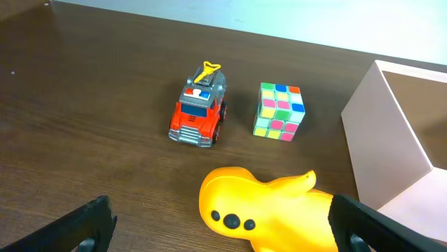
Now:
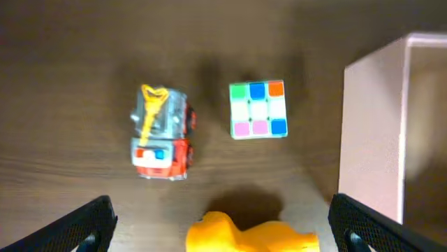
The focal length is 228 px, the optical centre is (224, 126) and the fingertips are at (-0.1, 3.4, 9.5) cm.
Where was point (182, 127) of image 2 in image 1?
[221, 98]
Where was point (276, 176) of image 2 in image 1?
[292, 172]
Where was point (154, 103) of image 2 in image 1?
[209, 69]
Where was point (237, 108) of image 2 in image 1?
[266, 93]
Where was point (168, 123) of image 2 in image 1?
[215, 83]
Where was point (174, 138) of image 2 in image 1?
[216, 96]
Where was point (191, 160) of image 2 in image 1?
[217, 137]
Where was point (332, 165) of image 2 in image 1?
[345, 174]
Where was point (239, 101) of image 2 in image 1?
[268, 90]
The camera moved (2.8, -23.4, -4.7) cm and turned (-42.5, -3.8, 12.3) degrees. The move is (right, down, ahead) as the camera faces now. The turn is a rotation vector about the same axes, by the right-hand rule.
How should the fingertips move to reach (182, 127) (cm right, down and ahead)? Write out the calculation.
Match in image 1: (221, 98)
Lens distortion: small
With the camera's turn undone = (221, 98) rotated by (42.5, 3.8, -12.3) degrees = (205, -139)
Disparity in y = -139 - 127 = -266 px
Pixels from centre = -139 - 126 = -265 px
Depth = (focal length * move down - pixels from centre * move ahead) / disparity = (228 * (-23.4) - (-265) * (-4.7)) / (-266) = (-5335.2 - 1245.5) / (-266) = -6580.7 / (-266) = 24.7 cm
Right of the camera = (x - centre x) * depth / focal length = (182 - 224) * 24.7 / 228 = -4.5 cm
Down from the camera = (y - centre y) * depth / focal length = (127 - 126) * 24.7 / 228 = 0.1 cm
Offset = (right, down, depth) - fingertips = (-4.5, 0.1, 24.7) - (-0.1, 3.4, 9.5) = (-4.4, -3.3, 15.2) cm
Between the fingers? no
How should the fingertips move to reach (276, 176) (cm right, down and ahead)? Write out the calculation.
Match in image 1: (292, 172)
Lens distortion: small
With the camera's turn undone = (292, 172) rotated by (42.5, 3.8, -12.3) degrees = (312, -34)
Disparity in y = -34 - 176 = -210 px
Pixels from centre = -34 - 126 = -160 px
Depth = (focal length * move down - pixels from centre * move ahead) / disparity = (228 * (-23.4) - (-160) * (-4.7)) / (-210) = (-5335.2 - 752) / (-210) = -6087.2 / (-210) = 29.0 cm
Right of the camera = (x - centre x) * depth / focal length = (276 - 224) * 29.0 / 228 = 6.6 cm
Down from the camera = (y - centre y) * depth / focal length = (176 - 126) * 29.0 / 228 = 6.4 cm
Offset = (right, down, depth) - fingertips = (6.6, 6.4, 29.0) - (-0.1, 3.4, 9.5) = (6.7, 3.0, 19.5) cm
Between the fingers? no
